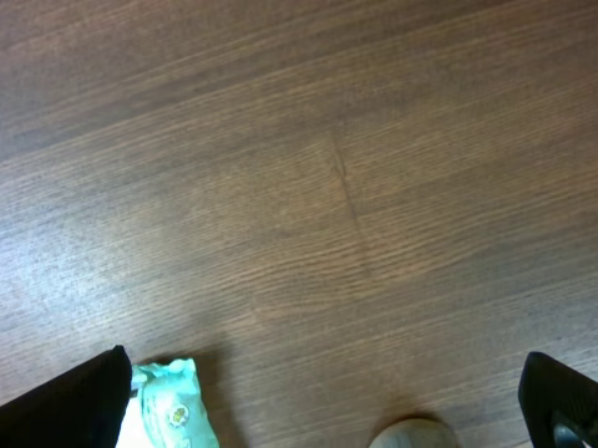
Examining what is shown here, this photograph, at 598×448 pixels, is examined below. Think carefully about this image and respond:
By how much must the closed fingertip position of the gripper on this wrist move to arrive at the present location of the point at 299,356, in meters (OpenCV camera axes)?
(-0.005, 0.047, 0.154)

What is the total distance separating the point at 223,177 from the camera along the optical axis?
253 millimetres

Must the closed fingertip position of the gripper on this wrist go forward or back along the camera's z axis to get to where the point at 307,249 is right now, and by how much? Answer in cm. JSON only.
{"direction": "forward", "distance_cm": 15.4}

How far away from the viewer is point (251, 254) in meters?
0.25

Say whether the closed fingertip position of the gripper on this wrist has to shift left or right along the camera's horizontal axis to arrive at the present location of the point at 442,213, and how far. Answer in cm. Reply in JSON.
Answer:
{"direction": "right", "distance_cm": 8.2}

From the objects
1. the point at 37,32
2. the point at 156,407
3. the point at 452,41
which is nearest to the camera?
the point at 156,407

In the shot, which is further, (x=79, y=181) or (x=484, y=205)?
(x=79, y=181)

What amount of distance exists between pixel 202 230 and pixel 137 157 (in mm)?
61

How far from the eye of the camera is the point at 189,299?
254 millimetres

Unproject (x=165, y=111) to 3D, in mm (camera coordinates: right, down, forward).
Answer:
(-83, -70, 256)

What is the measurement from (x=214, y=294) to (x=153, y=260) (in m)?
0.04

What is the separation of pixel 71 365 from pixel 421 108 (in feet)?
0.88

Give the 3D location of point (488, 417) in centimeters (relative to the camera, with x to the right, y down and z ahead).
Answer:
(11.7, 11.9, 23.9)

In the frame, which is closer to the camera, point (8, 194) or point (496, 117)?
point (496, 117)

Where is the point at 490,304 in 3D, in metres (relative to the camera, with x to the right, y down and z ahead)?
(0.117, 0.049, 0.239)

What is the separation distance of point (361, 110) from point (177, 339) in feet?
0.59

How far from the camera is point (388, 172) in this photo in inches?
9.63

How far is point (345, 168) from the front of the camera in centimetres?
24.7

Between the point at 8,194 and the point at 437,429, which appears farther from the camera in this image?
the point at 8,194

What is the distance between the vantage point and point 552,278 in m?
0.24

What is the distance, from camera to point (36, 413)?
68mm

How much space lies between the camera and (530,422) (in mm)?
87

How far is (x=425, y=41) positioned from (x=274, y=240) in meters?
0.15

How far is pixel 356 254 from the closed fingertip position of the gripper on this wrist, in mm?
155

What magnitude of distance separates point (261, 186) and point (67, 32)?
0.511 ft

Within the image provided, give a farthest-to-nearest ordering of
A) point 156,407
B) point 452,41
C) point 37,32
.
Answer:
point 37,32 → point 452,41 → point 156,407

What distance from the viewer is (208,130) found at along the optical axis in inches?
9.99
